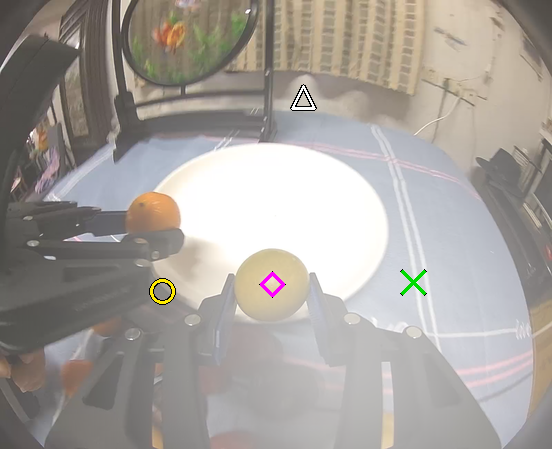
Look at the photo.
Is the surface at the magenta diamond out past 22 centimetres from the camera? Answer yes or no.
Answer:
No
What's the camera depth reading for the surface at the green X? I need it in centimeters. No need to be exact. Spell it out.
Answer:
Seventeen centimetres
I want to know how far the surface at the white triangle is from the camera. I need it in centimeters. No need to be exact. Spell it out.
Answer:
Eighty-six centimetres
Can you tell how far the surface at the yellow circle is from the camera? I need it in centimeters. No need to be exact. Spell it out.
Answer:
Seventeen centimetres
